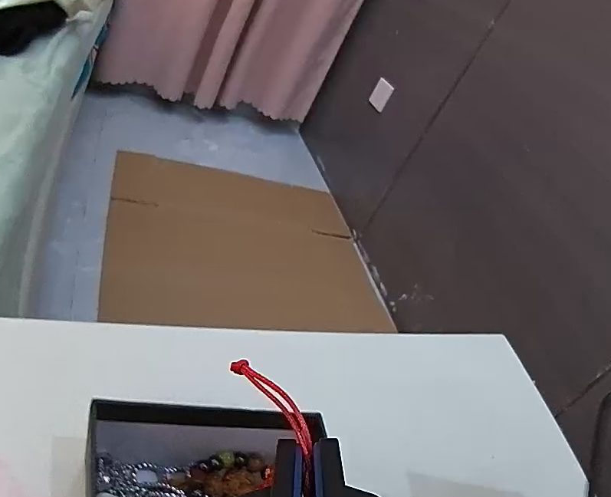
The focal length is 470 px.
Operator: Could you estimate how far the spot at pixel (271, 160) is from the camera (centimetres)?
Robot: About 154.5 cm.
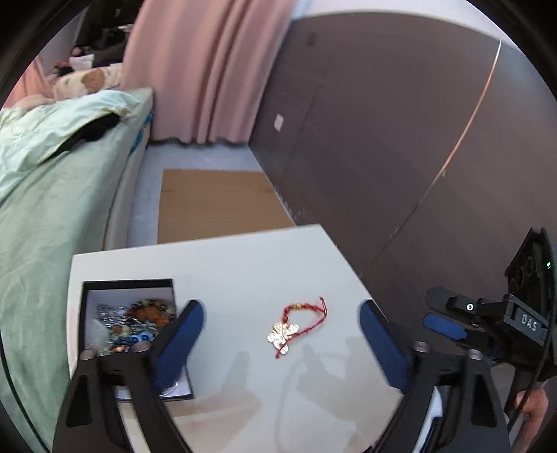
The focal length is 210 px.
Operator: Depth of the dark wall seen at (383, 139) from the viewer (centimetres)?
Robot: About 60.9 cm.
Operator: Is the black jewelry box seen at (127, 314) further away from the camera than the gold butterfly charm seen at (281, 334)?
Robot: No.
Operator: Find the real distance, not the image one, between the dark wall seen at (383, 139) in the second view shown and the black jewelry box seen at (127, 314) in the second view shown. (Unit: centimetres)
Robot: About 79.4 cm.
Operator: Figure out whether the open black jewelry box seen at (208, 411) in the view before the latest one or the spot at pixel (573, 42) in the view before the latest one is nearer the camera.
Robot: The open black jewelry box seen at (208, 411) in the view before the latest one.
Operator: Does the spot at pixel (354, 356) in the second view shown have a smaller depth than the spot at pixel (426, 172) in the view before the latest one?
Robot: Yes.
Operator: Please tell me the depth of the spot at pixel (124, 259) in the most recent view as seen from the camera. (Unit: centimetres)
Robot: About 23.6 cm.
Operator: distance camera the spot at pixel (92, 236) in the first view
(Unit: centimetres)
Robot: About 94.3 cm.
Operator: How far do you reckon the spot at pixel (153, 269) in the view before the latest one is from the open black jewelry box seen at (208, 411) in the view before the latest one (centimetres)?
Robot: About 80.7 cm.
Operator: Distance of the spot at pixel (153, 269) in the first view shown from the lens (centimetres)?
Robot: About 94.4 cm.
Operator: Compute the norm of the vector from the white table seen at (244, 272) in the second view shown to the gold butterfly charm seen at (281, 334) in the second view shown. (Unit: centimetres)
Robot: About 9.9 cm.
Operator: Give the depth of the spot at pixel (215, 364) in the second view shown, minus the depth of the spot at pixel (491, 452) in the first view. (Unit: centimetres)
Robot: -11.4 cm.
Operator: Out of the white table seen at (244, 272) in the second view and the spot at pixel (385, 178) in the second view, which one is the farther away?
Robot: The spot at pixel (385, 178) in the second view.
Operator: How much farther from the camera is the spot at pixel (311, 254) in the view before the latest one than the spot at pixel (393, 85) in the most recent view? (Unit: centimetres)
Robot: 69.2 cm.
